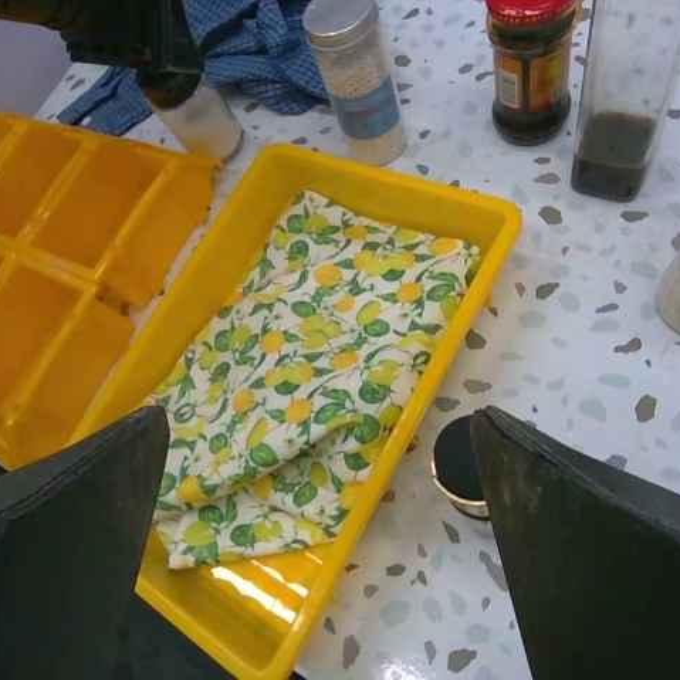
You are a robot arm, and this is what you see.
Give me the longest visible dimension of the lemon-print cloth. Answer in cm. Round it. 32 centimeters
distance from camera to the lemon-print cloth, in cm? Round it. 41 centimeters
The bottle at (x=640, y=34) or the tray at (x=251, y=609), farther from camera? the tray
